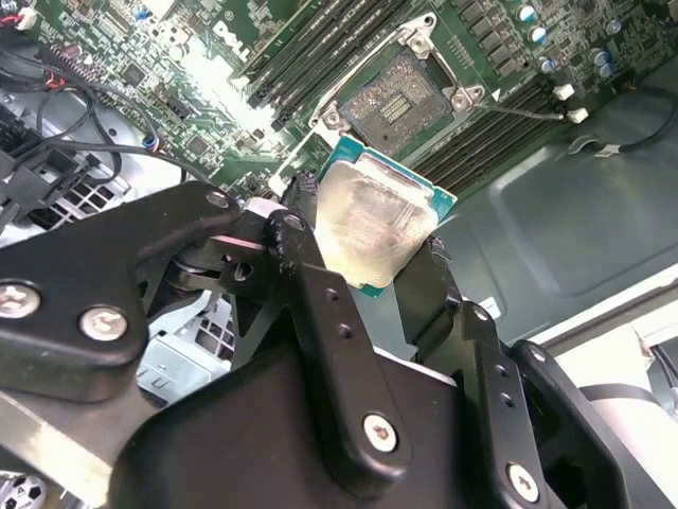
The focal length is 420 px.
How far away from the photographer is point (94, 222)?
77 millimetres

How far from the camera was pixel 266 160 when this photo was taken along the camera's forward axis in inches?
12.03

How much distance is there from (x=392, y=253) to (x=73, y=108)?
265mm

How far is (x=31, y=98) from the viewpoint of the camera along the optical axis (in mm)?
269

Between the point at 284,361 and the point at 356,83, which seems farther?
the point at 356,83

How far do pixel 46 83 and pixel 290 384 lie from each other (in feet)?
0.96

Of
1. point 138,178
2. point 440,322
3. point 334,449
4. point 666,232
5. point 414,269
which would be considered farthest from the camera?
point 138,178

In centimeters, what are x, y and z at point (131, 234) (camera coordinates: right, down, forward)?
(-3.9, -0.3, 7.9)

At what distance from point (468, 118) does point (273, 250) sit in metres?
0.23

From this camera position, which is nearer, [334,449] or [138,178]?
[334,449]

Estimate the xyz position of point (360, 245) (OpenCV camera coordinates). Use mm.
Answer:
(8, -3, 149)

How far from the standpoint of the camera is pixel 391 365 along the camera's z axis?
0.285 ft

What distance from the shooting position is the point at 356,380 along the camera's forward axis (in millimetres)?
69

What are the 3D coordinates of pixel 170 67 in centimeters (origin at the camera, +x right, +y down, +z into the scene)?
(-10.8, -11.9, 26.9)

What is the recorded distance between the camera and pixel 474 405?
83mm

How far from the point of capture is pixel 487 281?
0.835 ft

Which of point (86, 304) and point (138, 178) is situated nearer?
point (86, 304)

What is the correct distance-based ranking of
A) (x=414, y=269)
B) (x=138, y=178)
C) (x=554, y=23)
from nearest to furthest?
(x=414, y=269), (x=554, y=23), (x=138, y=178)

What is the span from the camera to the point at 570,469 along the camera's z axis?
9.0cm

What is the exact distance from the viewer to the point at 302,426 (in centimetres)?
6.5

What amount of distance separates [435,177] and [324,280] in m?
0.24

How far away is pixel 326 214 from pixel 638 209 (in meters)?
0.18

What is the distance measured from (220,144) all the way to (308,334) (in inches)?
9.98
